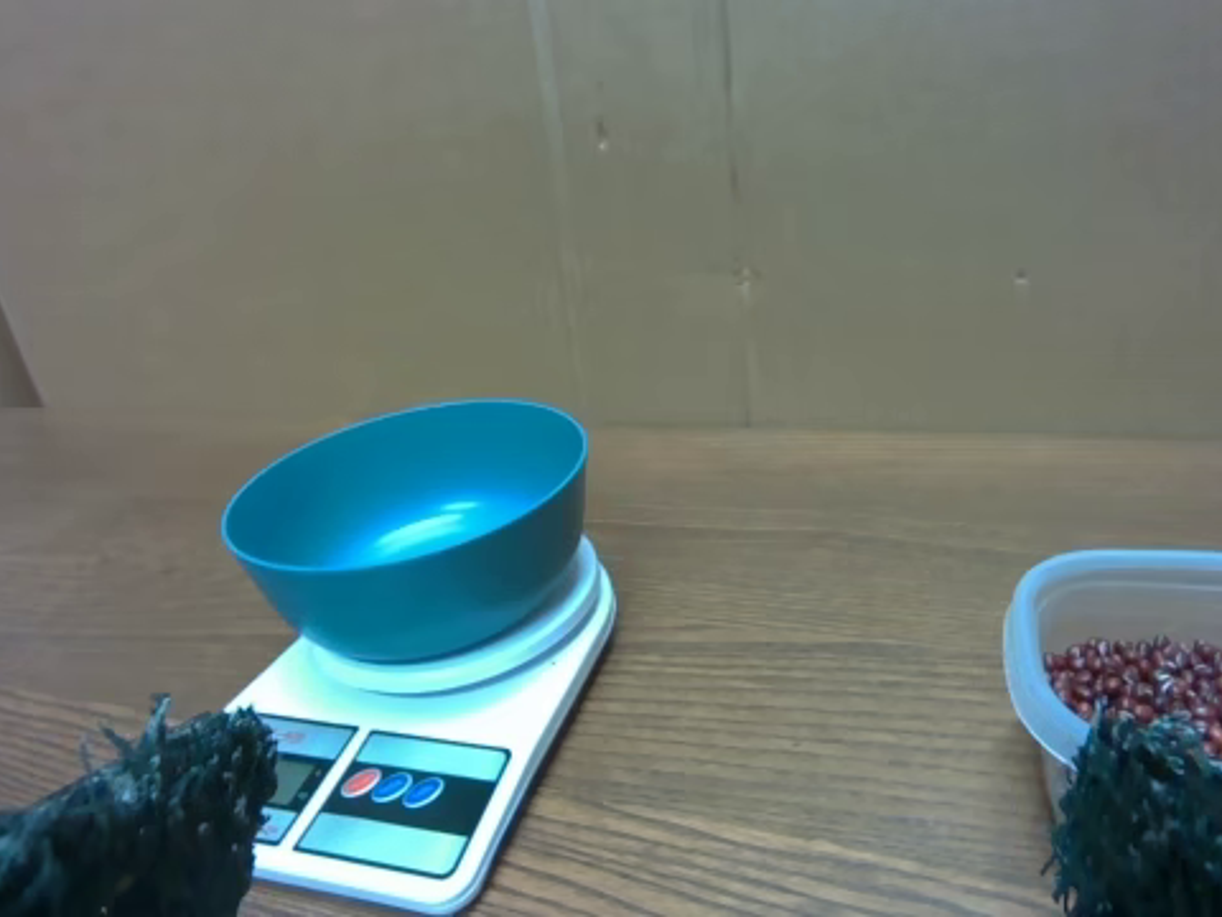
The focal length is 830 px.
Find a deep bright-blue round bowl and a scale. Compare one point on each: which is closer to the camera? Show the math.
Deep bright-blue round bowl: at (406, 531), depth ~ 45.4 cm
Scale: at (416, 742), depth ~ 34.0 cm
Comparison: 34.0 < 45.4
Closer to the camera: scale
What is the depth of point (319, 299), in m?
0.733
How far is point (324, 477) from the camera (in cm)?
43.2
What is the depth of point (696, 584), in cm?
46.3
